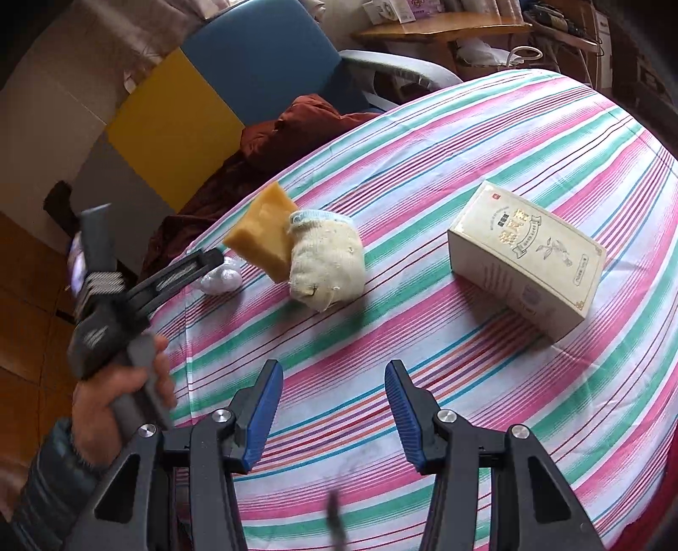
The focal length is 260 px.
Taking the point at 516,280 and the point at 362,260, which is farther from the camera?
the point at 362,260

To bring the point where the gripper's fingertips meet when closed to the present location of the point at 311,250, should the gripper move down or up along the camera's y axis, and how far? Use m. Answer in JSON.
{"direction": "up", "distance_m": 0.068}

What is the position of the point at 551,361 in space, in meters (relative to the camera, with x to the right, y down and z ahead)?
(0.141, 0.042, 0.120)

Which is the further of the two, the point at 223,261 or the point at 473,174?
the point at 223,261

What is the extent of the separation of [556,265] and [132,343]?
260 millimetres

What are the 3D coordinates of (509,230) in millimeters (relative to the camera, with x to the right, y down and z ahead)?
(100, -37, 119)

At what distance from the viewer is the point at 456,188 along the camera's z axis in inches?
7.96

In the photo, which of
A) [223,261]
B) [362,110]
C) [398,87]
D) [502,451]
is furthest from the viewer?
[398,87]

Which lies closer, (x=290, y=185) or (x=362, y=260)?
(x=362, y=260)

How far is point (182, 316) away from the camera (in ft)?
0.968

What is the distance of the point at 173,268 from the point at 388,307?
0.534ft

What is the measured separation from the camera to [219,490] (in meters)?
0.045

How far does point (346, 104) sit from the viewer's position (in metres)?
0.654

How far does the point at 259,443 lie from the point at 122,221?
1057 mm

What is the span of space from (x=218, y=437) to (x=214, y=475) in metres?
0.016

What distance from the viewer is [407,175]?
23.1cm

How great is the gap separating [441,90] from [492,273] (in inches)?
13.27

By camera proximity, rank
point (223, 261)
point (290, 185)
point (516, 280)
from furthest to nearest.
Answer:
point (290, 185), point (223, 261), point (516, 280)

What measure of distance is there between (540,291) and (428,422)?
0.094 m

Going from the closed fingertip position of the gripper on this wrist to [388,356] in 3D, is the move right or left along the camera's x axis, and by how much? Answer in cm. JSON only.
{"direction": "right", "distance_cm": 3.7}

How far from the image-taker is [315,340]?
20.4 centimetres

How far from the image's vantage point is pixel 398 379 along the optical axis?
10.2 centimetres

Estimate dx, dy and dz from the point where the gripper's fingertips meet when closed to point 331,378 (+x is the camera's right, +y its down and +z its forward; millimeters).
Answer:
(-2, 24, 56)

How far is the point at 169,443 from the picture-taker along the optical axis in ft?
0.201

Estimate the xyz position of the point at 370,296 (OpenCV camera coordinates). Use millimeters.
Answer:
(28, 0, 200)

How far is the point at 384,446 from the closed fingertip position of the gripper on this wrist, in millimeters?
72

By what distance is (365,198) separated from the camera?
9.52 inches
